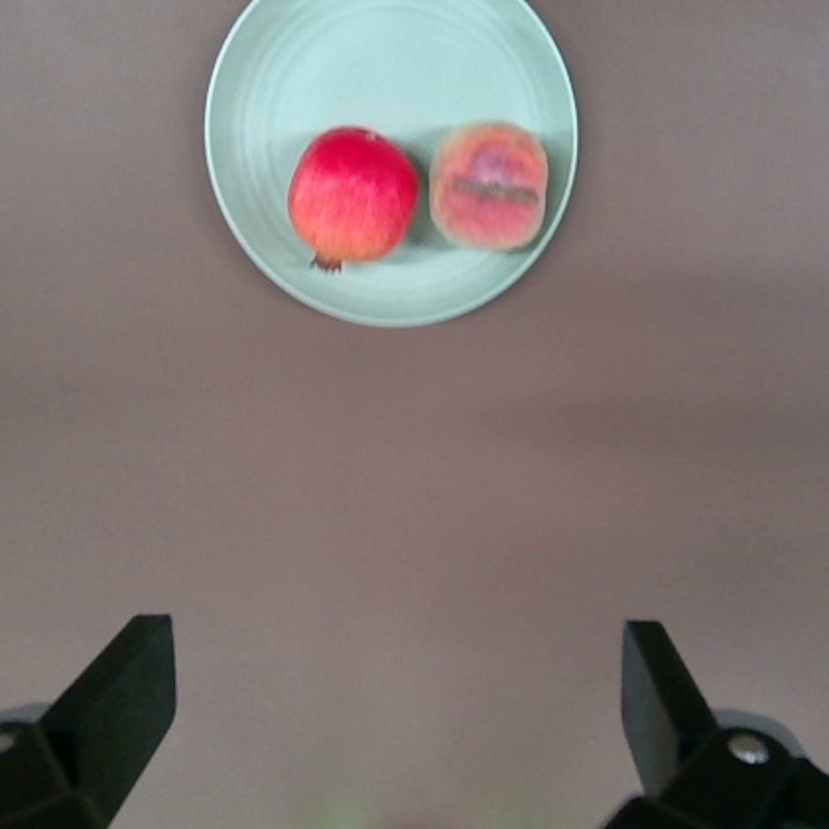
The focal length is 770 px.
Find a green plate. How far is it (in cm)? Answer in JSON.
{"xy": [400, 40], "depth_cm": 46.7}
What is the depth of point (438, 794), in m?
0.644
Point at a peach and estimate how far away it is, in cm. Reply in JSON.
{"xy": [487, 174], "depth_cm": 43.2}
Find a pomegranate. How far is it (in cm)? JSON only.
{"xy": [353, 188], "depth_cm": 42.4}
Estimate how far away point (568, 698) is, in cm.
62.0
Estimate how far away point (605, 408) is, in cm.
54.7
